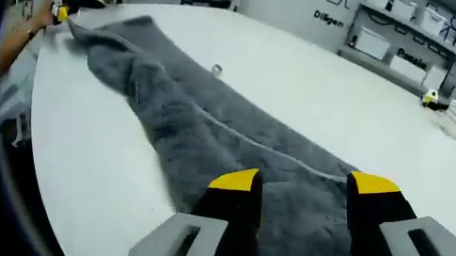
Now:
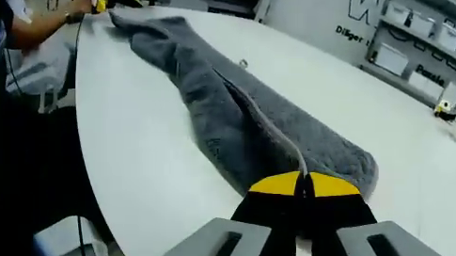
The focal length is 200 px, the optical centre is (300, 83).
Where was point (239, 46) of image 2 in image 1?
[212, 45]
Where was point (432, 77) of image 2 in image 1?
[414, 61]
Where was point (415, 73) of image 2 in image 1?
[396, 57]
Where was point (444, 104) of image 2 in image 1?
[432, 94]
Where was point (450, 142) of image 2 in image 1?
[442, 137]
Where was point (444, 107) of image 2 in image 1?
[432, 97]
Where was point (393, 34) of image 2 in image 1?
[373, 18]
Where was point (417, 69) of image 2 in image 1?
[398, 52]
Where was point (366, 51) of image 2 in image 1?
[345, 35]
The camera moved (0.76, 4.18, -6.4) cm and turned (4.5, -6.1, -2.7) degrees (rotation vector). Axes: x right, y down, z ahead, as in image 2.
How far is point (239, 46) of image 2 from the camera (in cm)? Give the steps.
Match in image 1: (212, 45)
Lens distortion: too large to triangulate
Depth: about 60.9 cm
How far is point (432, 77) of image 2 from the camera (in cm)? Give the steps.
Match in image 1: (414, 61)
Lens distortion: too large to triangulate
Depth: about 232.6 cm
